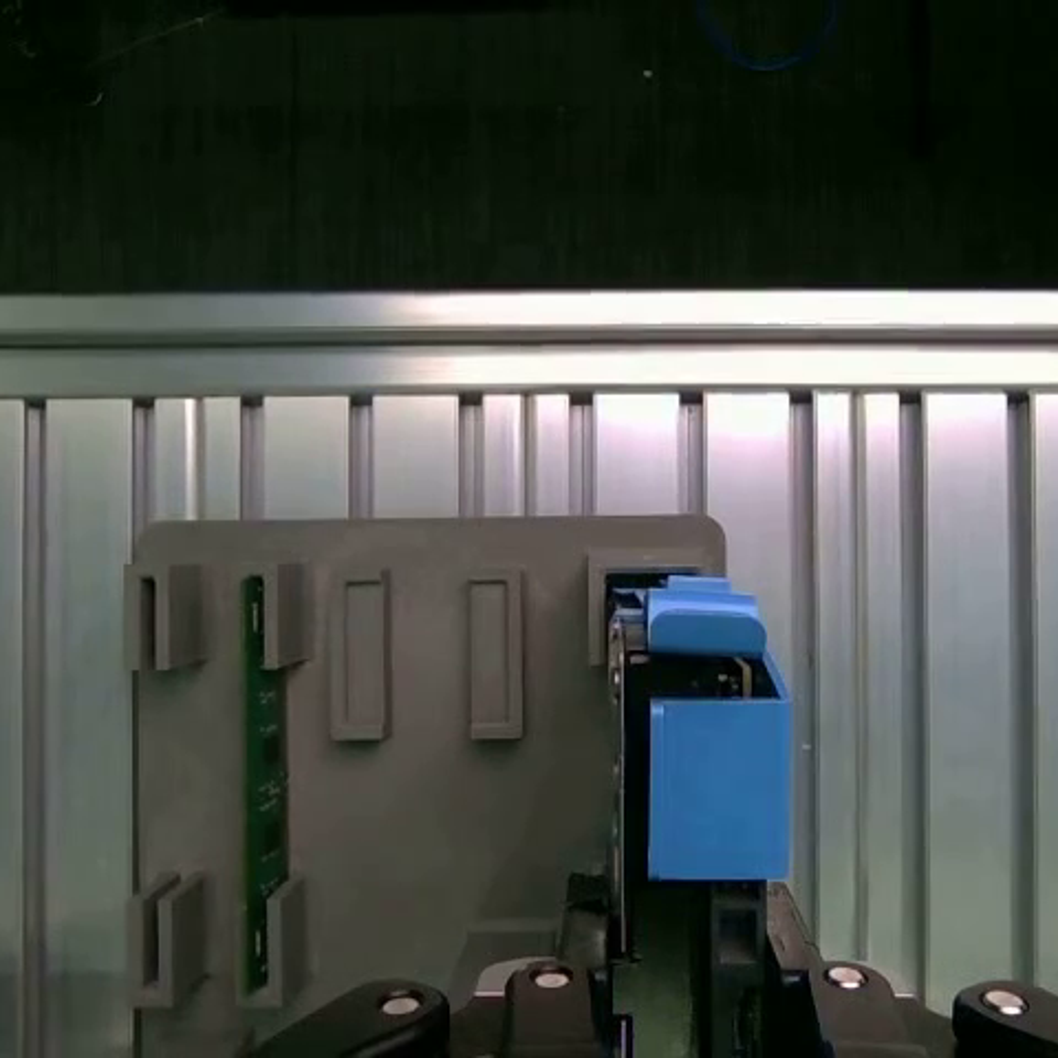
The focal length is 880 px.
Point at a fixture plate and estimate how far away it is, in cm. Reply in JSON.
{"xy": [430, 882], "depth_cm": 30.3}
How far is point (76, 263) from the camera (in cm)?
110.9
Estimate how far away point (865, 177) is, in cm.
112.7
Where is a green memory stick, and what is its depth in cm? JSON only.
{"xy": [256, 770], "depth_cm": 28.3}
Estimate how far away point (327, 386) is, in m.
0.31
